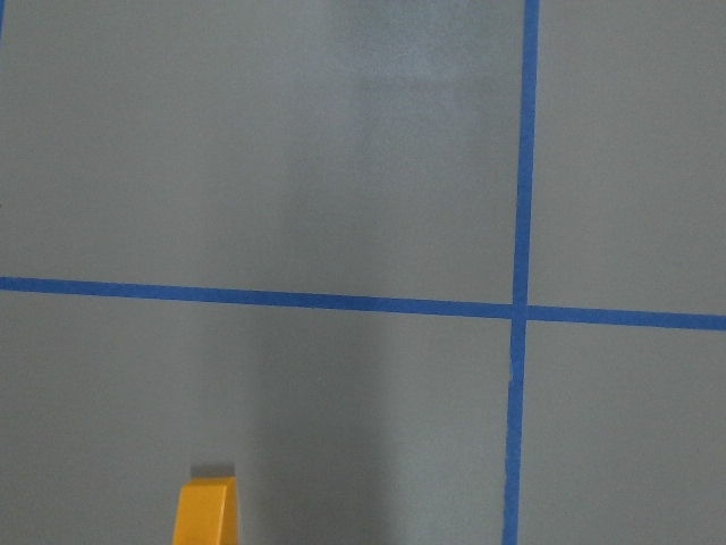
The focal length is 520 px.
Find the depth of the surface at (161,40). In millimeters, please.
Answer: 385 mm
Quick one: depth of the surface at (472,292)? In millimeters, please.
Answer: 358 mm
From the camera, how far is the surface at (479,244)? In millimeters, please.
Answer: 360 mm
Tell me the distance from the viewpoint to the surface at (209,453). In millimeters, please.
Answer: 365 mm
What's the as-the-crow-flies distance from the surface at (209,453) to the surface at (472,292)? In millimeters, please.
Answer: 214 mm
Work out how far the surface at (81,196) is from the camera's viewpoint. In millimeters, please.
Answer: 383 mm
